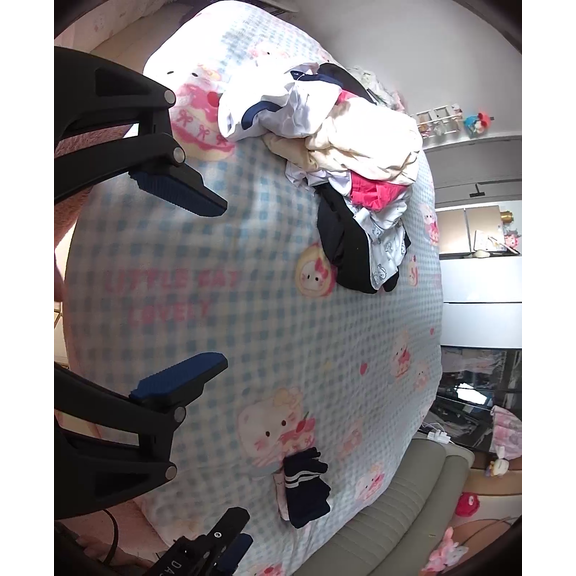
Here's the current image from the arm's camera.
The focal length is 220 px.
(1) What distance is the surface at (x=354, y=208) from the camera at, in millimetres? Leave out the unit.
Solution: 436
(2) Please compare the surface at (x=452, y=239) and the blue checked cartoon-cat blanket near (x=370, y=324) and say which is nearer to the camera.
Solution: blue checked cartoon-cat blanket near (x=370, y=324)
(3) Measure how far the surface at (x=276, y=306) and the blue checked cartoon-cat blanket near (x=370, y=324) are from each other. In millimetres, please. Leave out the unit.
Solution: 332
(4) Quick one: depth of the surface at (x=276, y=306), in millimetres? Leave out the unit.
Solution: 353
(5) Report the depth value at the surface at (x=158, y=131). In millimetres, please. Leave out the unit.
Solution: 60
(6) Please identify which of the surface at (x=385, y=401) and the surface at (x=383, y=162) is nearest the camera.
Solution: surface at (x=383, y=162)
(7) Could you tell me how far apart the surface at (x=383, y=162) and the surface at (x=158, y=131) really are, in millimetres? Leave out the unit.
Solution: 407
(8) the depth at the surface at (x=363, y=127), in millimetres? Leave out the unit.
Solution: 314
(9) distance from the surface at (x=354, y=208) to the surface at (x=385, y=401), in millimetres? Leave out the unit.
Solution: 669
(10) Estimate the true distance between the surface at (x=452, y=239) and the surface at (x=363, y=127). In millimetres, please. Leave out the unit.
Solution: 1952
